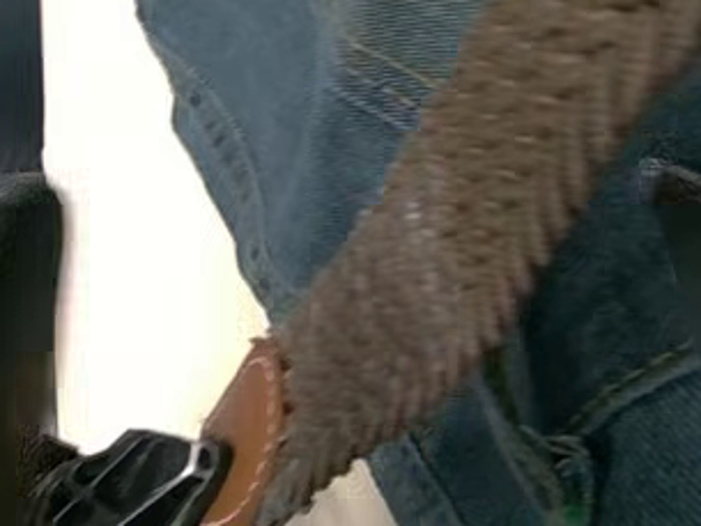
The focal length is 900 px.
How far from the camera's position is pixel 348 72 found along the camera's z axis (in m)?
0.230

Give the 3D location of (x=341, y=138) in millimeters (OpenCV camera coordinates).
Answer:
(-3, -32, 233)

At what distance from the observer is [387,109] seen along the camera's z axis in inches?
8.40

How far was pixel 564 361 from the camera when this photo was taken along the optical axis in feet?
0.517

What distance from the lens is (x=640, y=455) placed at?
0.147 metres

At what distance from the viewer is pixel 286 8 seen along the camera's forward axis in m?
0.266

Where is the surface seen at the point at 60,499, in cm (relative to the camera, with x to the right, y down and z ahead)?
(-5.9, 4.7, 18.5)

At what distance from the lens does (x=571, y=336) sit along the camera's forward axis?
0.509ft

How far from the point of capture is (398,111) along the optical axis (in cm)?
20.9

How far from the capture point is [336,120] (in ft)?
0.773

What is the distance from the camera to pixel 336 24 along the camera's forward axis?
23.4cm

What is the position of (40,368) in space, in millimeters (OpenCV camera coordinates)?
(-29, 10, 84)
